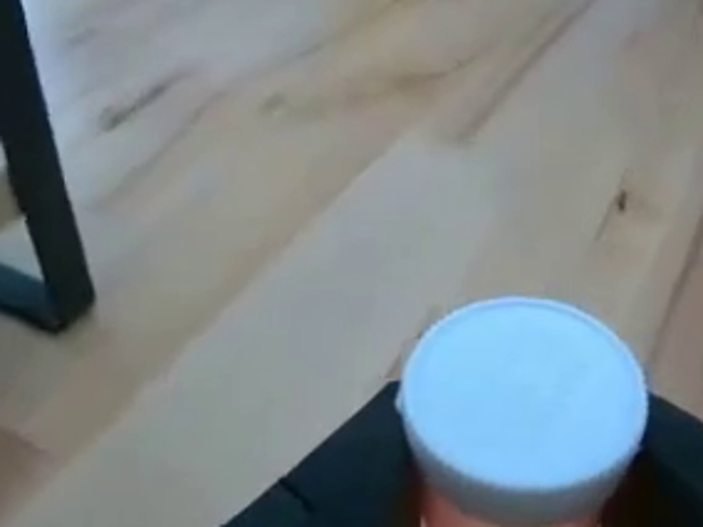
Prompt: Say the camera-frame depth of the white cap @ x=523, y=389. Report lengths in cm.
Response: 8.4

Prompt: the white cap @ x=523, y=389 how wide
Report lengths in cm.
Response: 2.5

